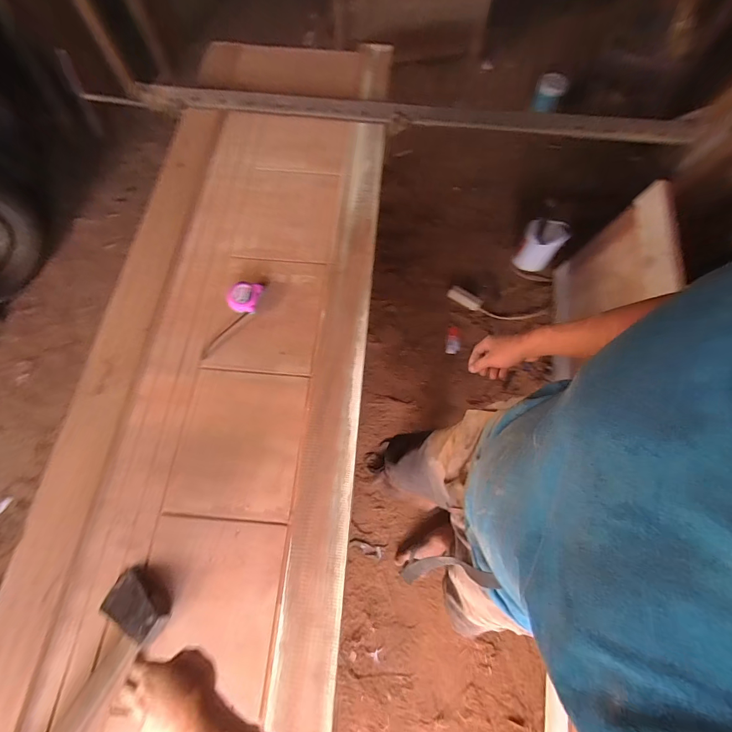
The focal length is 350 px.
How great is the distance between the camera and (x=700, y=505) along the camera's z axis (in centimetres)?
17.6

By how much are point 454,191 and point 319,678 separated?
257.2 cm

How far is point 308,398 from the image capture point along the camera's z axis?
717 mm

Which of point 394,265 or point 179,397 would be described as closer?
point 179,397

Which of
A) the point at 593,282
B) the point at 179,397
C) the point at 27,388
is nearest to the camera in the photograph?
the point at 179,397

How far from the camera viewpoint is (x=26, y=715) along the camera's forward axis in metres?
0.53

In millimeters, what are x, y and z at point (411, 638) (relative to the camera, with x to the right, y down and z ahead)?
(158, 940, 1216)

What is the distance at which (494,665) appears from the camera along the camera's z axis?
119.6 centimetres

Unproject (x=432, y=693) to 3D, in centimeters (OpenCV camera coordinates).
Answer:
(22.0, 108.1, 116.3)

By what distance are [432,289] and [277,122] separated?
3.312 ft

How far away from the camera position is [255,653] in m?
0.56

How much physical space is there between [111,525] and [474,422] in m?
0.68

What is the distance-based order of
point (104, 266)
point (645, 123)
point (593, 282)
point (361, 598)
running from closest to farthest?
1. point (645, 123)
2. point (361, 598)
3. point (593, 282)
4. point (104, 266)

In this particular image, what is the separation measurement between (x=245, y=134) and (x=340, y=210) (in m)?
0.41

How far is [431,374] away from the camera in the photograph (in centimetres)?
160.6

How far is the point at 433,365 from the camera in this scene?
5.325 feet

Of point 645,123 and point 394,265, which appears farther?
point 394,265

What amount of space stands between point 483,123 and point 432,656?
5.510 feet

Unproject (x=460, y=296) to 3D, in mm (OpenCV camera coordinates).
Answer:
(467, -343, 1754)

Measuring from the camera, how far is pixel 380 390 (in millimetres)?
1558

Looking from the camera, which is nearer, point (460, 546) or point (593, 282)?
point (460, 546)

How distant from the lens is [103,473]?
0.67m

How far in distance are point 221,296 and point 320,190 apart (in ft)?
1.27
